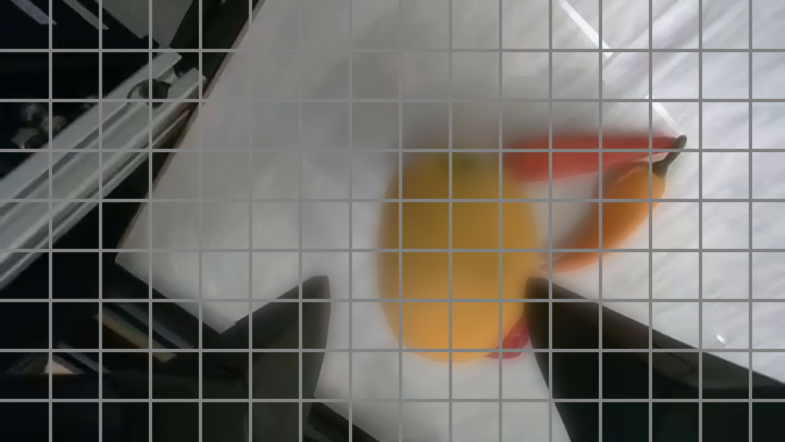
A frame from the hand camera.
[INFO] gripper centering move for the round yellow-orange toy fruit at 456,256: Right: 0.007 m, up: 0.006 m.
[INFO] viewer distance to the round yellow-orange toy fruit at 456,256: 0.116 m.
